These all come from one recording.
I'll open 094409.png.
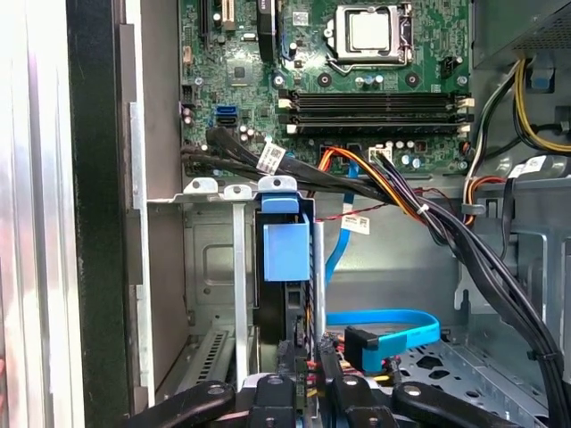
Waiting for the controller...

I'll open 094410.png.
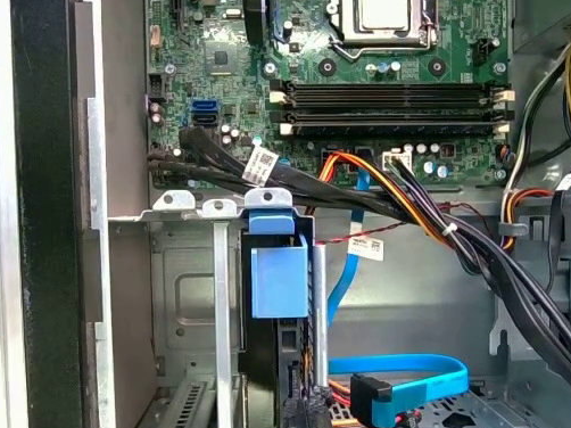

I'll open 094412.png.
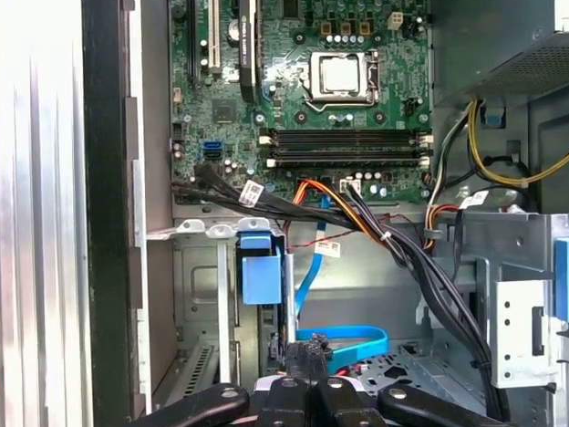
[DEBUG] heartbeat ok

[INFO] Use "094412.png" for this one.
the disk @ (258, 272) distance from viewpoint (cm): 19.8
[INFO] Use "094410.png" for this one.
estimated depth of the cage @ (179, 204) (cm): 16.2
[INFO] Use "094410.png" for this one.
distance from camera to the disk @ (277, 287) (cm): 16.4
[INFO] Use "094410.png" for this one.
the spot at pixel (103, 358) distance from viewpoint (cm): 15.1
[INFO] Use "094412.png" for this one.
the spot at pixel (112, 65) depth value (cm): 17.6
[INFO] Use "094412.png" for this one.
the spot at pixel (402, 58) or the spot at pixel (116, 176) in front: spot at pixel (116, 176)
